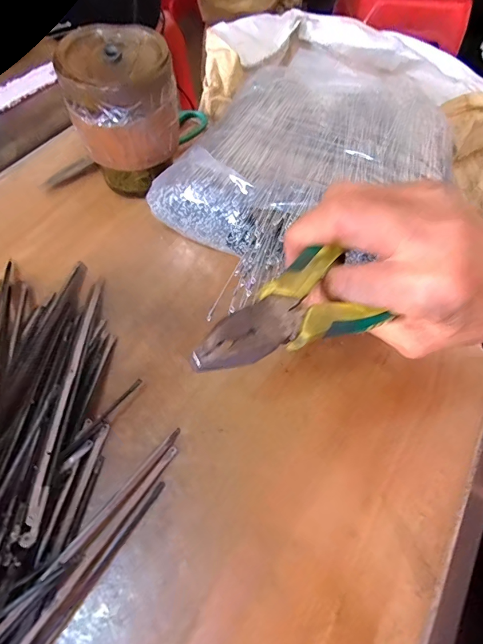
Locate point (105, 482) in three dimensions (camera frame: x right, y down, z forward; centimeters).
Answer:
(-8.4, 9.9, 22.9)

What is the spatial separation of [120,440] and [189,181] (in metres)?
0.189

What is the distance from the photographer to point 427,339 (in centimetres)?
18.8

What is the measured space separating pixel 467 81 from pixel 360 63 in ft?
0.406

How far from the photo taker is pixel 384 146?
291mm

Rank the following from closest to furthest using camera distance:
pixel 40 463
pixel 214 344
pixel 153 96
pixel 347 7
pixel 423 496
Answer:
pixel 214 344
pixel 40 463
pixel 423 496
pixel 153 96
pixel 347 7

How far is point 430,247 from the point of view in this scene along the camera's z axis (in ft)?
0.519

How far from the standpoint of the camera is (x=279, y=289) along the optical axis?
0.164m

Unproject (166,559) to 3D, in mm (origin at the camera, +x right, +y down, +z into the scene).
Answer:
(-42, 134, 210)

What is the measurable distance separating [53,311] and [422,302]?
248 mm

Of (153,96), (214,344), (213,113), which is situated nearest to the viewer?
(214,344)

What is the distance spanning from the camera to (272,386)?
0.265 m

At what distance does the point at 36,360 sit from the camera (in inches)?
9.74

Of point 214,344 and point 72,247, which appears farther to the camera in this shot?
point 72,247

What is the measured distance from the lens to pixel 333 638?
199 mm

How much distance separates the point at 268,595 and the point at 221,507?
51 millimetres

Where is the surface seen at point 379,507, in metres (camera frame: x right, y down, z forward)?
(0.085, 0.115, 0.231)

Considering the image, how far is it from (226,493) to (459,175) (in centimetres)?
39.4

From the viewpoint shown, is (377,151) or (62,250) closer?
(377,151)

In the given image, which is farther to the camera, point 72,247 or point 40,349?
point 72,247

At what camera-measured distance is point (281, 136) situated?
0.992 feet

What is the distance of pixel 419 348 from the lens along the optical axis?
192mm

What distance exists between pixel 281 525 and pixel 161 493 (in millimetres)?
76
